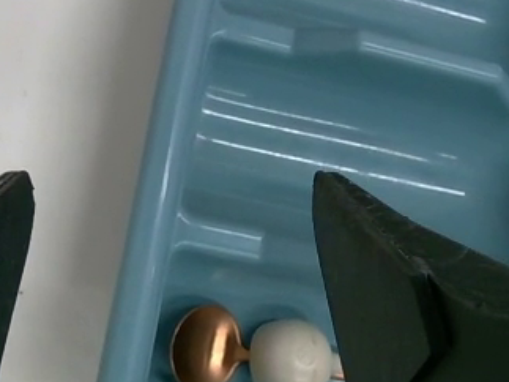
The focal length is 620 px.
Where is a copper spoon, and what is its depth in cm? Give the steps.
Position in the image: (207, 346)
Endpoints: (176, 378), (235, 319)
Size in pixels = √((235 - 176)² + (378 - 319)²) = 83 px
Real size ≈ 4.6 cm
Distance = focal length × real size / size in pixels = 620 × 4.6 / 83 = 34.4 cm
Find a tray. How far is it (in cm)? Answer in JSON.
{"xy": [424, 7], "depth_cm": 43.6}
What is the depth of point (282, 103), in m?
0.387
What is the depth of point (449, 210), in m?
0.405
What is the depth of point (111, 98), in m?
0.391
